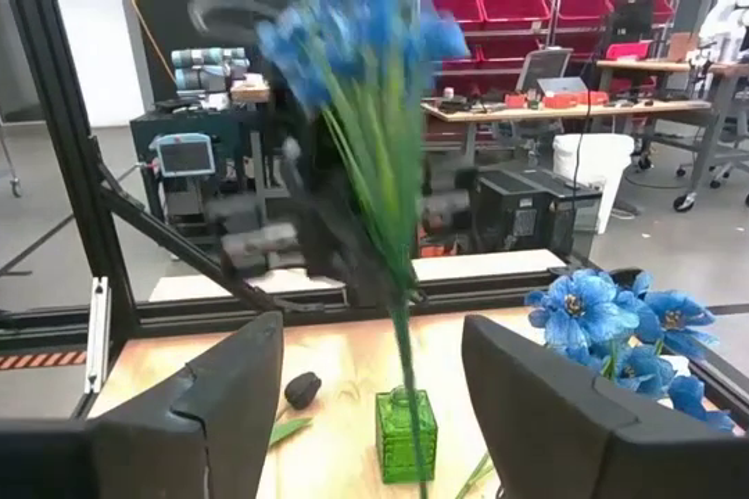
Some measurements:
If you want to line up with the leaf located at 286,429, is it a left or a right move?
left
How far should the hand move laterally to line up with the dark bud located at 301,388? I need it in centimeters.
left by 4.9 cm
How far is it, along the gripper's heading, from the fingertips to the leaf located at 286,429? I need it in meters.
0.297 m
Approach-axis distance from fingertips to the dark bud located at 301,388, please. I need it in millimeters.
333 mm
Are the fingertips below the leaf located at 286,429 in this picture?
no
